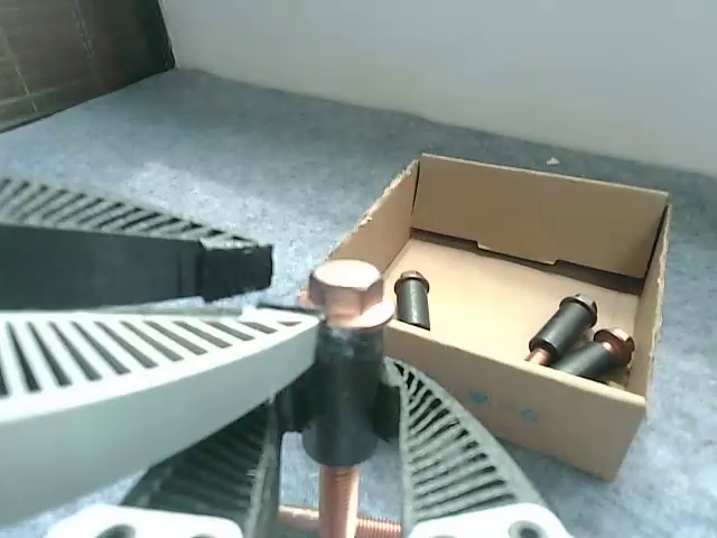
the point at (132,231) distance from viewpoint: 4.2 inches
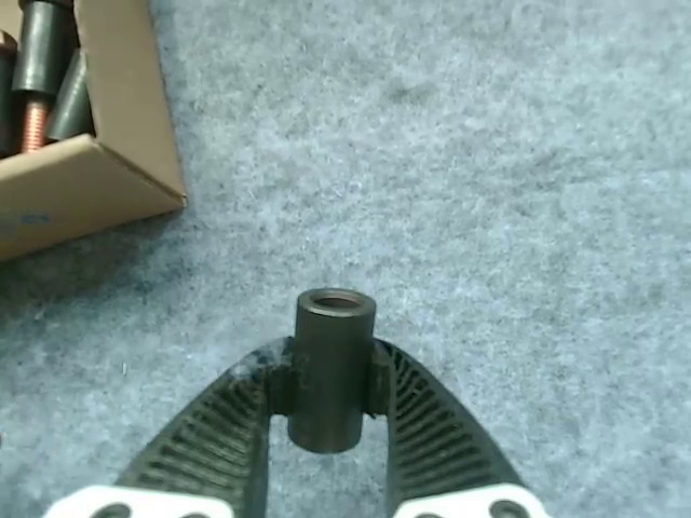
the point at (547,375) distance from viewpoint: 5.9 inches
